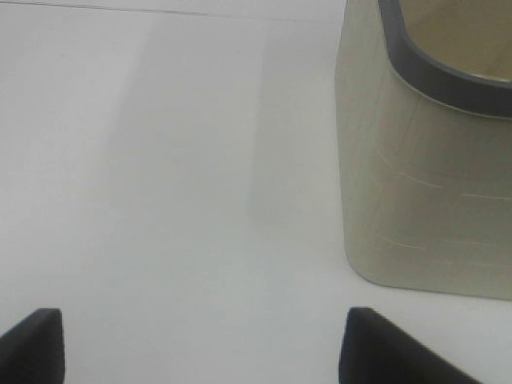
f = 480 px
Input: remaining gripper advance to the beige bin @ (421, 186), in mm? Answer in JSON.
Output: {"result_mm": 180}
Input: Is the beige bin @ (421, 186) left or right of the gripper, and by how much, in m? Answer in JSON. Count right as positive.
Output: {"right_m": 0.137}
